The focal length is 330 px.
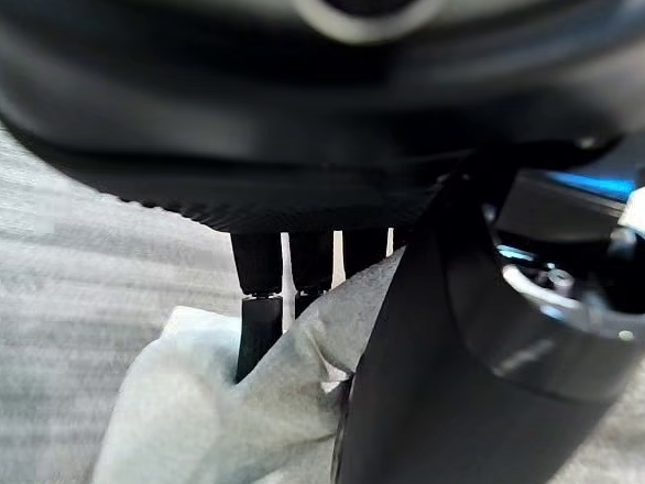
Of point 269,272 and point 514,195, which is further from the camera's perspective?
point 269,272

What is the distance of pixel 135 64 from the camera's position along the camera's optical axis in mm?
46

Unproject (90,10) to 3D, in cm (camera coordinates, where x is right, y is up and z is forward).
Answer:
(-2.7, 2.7, 4.1)

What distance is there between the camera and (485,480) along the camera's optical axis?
0.062 metres

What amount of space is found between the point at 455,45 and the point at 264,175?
36 mm

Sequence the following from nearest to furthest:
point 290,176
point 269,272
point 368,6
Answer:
point 368,6 < point 290,176 < point 269,272

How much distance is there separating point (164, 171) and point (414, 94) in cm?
4.5

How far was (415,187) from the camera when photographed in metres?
0.065

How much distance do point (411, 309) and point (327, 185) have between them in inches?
1.16

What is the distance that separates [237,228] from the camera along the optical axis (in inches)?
3.94

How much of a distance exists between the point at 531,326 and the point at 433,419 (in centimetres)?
2.8

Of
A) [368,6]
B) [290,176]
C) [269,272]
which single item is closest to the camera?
[368,6]

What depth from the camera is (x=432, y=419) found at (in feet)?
0.204

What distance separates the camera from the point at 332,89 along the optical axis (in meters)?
0.048

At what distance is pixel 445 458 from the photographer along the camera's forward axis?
0.206ft

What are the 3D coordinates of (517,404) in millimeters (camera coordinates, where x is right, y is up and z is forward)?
(33, -27, 53)

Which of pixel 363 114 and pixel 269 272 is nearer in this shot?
pixel 363 114

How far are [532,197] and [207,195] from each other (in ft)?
0.192

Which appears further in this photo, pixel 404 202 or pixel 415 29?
pixel 404 202

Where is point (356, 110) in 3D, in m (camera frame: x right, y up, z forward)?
(0.005, 0.019, 0.051)

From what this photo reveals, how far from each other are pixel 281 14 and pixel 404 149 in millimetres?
27

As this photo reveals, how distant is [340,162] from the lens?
0.193 ft

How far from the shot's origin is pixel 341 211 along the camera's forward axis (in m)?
0.082
